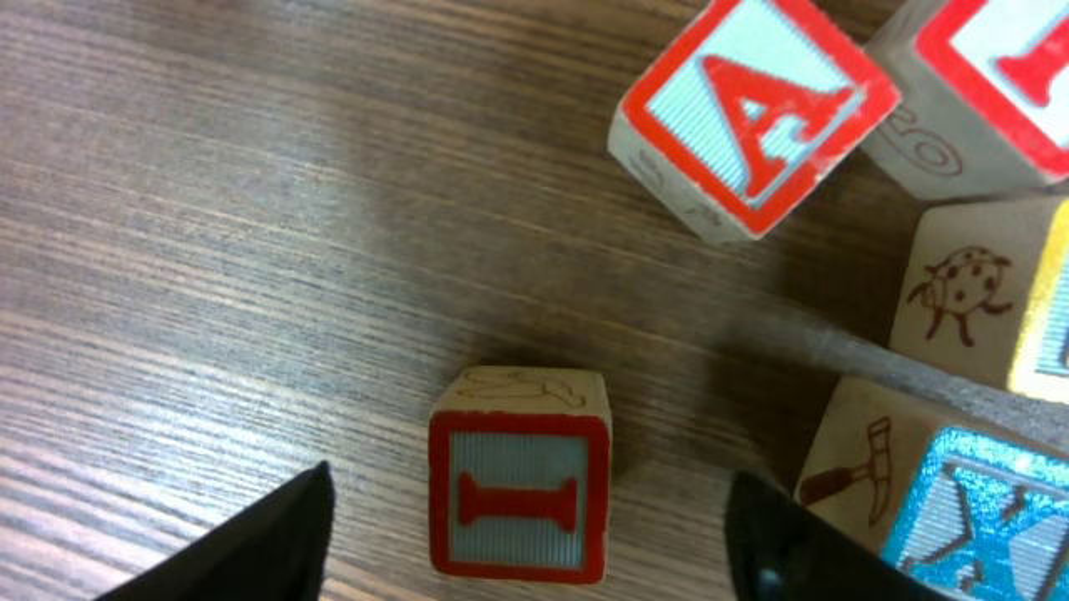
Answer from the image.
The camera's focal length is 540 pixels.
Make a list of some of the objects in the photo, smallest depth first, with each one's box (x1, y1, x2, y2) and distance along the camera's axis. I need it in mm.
wooden letter block: [864, 0, 1069, 200], 75 mm
wooden letter block: [610, 0, 899, 244], 78 mm
wooden letter block: [797, 379, 1069, 599], 82 mm
wooden letter block: [429, 367, 611, 584], 85 mm
wooden letter block: [890, 199, 1069, 401], 85 mm

